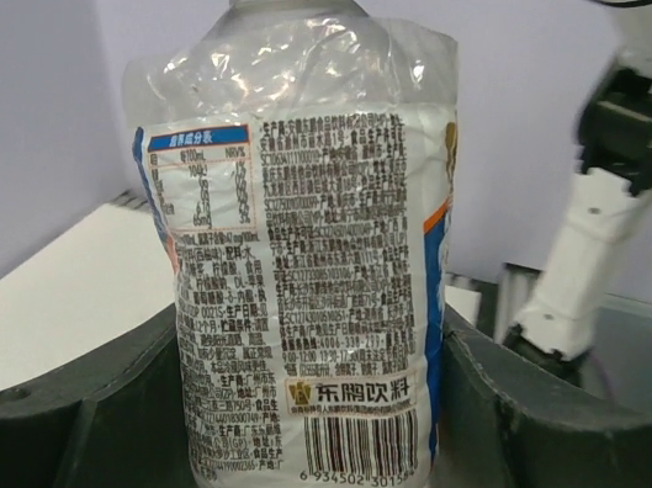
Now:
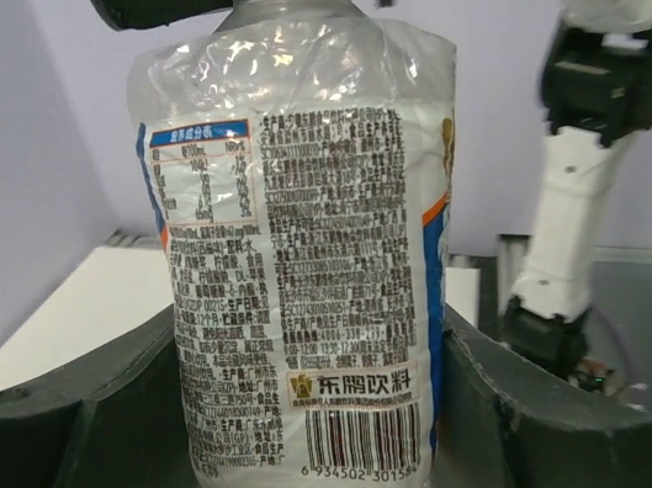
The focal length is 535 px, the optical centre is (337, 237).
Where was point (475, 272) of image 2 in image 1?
[476, 296]
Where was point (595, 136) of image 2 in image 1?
[625, 182]
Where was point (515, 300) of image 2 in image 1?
[517, 328]
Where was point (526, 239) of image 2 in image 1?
[536, 273]
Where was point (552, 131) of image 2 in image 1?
[582, 170]
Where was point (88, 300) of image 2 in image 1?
[87, 255]
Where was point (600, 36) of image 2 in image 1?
[650, 82]
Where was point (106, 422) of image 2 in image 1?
on the gripper
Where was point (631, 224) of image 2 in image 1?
[637, 276]
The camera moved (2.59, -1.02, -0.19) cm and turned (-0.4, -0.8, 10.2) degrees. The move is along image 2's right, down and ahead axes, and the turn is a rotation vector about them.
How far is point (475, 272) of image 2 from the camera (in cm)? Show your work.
Match in image 1: (476, 296)
Lens distortion: small
Corrected for the turn = (476, 296) rotated by (0.4, 0.8, -10.2) degrees = (492, 266)
Parallax in x = 492 - 475 = 17 px
Pixels from centre = 492 - 337 = 155 px
Depth = (focal length · move right - pixels from centre · move ahead) / parallax = (535 · 2.59 - 155 · (-0.19)) / 17 = (1385.65 - (-29.45)) / 17 = 1415.1 / 17 = 83.2 cm
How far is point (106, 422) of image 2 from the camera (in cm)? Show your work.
Match in image 1: it moves with the camera, so can't triangulate
Depth ≈ 7.2 cm
